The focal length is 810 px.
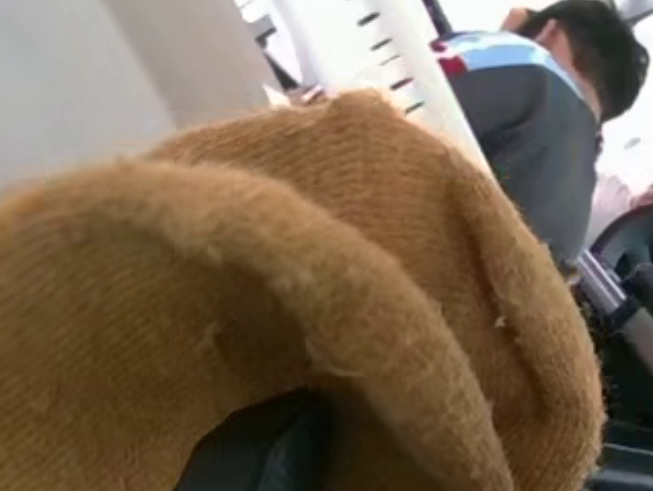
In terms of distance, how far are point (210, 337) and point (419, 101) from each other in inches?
10.26

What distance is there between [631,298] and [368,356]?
0.113 meters

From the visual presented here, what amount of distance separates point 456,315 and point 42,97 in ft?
0.564

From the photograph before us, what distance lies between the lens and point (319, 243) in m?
0.077

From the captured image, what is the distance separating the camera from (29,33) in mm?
249

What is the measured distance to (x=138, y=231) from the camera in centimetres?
8.3

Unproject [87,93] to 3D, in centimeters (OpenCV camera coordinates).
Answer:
(-7.2, -4.5, 26.5)

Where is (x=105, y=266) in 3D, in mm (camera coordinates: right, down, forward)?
(-22, 2, 87)

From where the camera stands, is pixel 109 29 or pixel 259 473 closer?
pixel 259 473

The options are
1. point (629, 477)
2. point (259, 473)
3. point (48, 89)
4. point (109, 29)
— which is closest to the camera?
point (259, 473)

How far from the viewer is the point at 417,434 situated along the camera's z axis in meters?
0.080

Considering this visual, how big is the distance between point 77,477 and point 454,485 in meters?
0.047

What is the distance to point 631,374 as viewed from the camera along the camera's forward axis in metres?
0.165

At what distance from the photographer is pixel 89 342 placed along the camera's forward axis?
0.092m

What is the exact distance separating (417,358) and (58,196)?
0.126 feet

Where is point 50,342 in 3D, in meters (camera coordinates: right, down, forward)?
(-0.030, 0.011, 0.091)

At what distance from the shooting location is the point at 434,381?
0.257 feet

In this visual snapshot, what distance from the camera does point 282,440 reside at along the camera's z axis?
85 mm

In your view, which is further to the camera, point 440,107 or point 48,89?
point 440,107

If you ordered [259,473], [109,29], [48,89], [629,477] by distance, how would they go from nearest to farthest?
1. [259,473]
2. [629,477]
3. [48,89]
4. [109,29]

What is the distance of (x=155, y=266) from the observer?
0.087 meters

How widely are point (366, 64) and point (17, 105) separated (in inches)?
6.33

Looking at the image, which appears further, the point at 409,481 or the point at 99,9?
the point at 99,9
